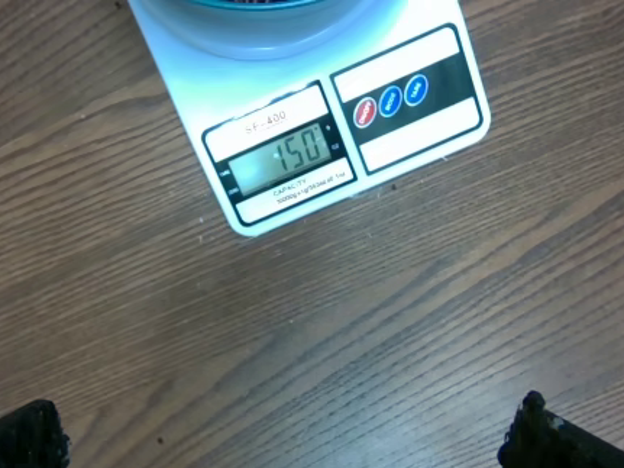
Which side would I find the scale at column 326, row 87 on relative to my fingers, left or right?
right

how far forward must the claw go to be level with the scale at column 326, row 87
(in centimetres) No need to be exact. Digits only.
19

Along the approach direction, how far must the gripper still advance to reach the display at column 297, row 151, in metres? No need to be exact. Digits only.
0.18

